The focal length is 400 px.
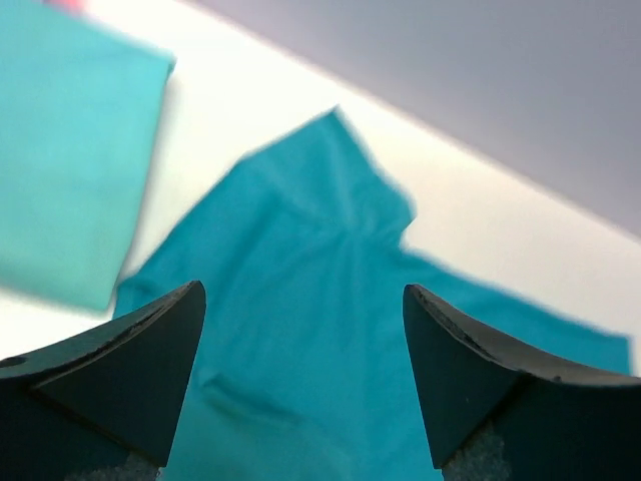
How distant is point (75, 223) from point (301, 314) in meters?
0.175

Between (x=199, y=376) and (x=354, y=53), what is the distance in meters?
0.351

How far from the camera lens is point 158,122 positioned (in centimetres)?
32.9

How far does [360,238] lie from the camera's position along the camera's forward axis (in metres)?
0.368

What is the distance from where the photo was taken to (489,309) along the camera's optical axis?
0.411 m

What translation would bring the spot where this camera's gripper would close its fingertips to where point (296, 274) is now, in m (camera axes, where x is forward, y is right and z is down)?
(0.185, -0.013, 0.007)

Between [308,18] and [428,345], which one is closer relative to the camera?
[428,345]

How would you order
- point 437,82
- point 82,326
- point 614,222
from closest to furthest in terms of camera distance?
point 82,326 < point 437,82 < point 614,222

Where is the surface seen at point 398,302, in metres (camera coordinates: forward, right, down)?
(0.369, 0.074, 0.053)

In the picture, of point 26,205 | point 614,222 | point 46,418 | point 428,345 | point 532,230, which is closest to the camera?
point 46,418

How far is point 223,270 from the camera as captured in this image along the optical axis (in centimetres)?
30.8

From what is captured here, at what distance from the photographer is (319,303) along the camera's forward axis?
0.335m

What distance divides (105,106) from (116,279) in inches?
4.76

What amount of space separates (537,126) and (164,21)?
0.416 meters

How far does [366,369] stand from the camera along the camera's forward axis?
0.332m

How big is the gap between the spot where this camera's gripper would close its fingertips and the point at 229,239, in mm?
181

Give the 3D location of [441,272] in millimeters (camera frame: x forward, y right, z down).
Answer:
(400, 125, 27)

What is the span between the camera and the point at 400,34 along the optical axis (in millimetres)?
385

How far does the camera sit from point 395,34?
0.386 metres

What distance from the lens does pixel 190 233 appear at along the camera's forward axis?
30.3cm

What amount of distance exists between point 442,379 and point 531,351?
0.026 meters

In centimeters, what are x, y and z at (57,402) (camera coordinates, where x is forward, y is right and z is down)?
(6.6, -4.4, 2.7)

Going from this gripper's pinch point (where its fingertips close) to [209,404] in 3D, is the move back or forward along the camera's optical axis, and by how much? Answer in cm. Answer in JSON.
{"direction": "forward", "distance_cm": 12.7}

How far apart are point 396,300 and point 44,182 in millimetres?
288

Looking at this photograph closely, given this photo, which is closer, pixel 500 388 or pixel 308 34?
pixel 500 388

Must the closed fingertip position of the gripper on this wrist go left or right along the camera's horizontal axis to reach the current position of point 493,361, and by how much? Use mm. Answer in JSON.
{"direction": "right", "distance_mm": 39}

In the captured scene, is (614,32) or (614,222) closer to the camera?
(614,32)
